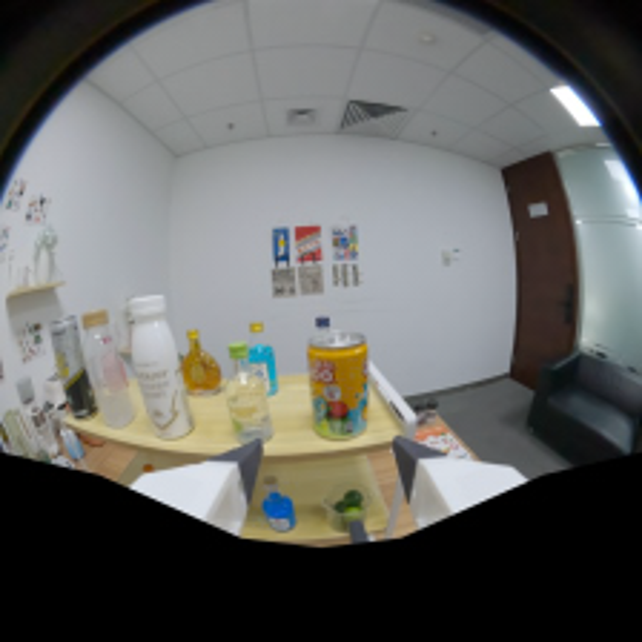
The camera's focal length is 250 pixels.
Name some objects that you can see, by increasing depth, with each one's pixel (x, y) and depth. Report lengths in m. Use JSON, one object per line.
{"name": "white bottle", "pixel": [156, 362], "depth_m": 0.196}
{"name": "yellow beverage can", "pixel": [336, 359], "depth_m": 0.202}
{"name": "clear bottle with green cap", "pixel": [247, 408], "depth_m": 0.206}
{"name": "clear plastic container", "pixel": [339, 520], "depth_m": 0.240}
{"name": "light blue liquid bottle", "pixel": [279, 508], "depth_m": 0.241}
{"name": "green fruit", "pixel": [353, 497], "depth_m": 0.264}
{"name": "light blue liquid bottle", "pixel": [262, 359], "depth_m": 0.312}
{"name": "amber glass bottle", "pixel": [202, 374], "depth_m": 0.314}

